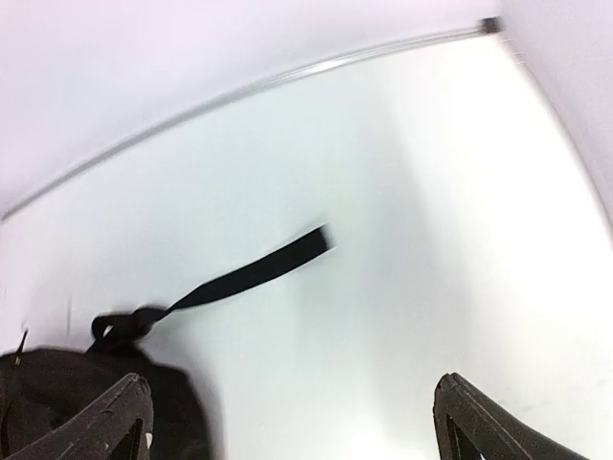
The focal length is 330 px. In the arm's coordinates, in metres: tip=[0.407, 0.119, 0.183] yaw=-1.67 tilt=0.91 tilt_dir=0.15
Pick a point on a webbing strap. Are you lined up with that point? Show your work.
Webbing strap: at (116, 330)
Spot straight below the gripper: (370, 374)
Gap right in the image ≈ -0.283 m
Gap up in the image ≈ 0.038 m
Image right, in the arm's axes = (cos(yaw), sin(yaw)) = (cos(-1.67), sin(-1.67)) = (-0.099, -0.995)
Image up, in the arm's axes = (-sin(yaw), cos(yaw)) = (0.995, -0.099)
Move = gap right × image right + gap up × image up = -0.283 × (-0.099, -0.995) + 0.038 × (0.995, -0.099) = (0.066, 0.278) m
New position = tip + move = (0.407, 0.119) + (0.066, 0.278) = (0.473, 0.397) m
Length of the move = √(0.066² + 0.278²) = 0.286 m
Lined up (within 0.02 m)? 0.286 ≥ 0.02, so no
